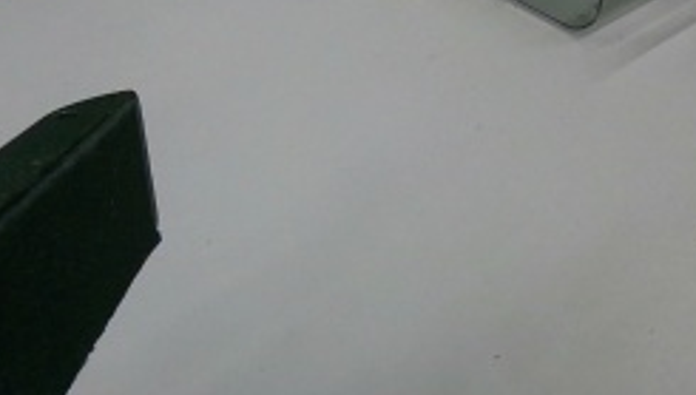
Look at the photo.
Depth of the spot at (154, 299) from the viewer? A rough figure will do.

It's 0.20 metres away.

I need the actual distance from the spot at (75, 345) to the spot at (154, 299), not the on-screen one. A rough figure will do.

Looks like 0.12 metres.

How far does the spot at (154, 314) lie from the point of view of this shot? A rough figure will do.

I'd say 0.19 metres.

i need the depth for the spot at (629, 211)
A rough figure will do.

The depth is 0.20 metres.

